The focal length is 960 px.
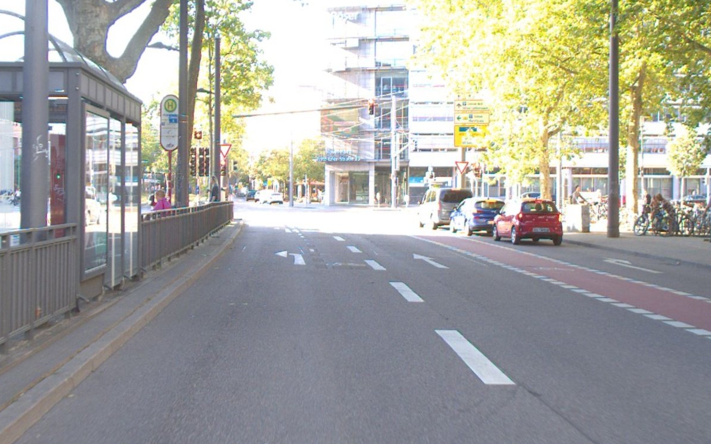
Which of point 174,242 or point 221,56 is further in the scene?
point 221,56

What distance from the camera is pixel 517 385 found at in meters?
7.89

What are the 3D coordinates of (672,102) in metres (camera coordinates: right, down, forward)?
(16.68, -5.99, 50.61)

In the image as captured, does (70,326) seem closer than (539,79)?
Yes

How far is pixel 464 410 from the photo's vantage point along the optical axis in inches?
276

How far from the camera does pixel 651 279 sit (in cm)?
1910

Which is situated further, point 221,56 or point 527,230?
point 221,56

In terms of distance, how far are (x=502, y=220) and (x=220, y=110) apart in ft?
37.0

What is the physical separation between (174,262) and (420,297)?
18.7ft

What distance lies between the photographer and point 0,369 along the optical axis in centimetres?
720

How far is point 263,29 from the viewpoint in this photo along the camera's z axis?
3951cm

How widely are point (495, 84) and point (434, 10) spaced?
22.6 feet

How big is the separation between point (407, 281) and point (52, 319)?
8987mm

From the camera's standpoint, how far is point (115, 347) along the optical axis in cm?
882

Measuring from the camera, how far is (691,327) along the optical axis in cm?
1196

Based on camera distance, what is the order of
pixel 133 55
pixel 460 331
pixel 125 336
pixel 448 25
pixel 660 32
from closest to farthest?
pixel 125 336 < pixel 460 331 < pixel 133 55 < pixel 660 32 < pixel 448 25

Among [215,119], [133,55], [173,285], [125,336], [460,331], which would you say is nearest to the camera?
[125,336]

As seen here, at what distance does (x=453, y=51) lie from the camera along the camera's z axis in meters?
52.0

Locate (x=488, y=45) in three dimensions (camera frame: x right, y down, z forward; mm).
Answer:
(5661, -7183, 40664)

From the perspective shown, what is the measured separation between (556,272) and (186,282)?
356 inches

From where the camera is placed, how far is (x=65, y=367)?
7769mm

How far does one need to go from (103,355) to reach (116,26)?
9221mm

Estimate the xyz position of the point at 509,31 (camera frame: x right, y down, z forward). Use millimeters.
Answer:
(6188, -7314, 38417)
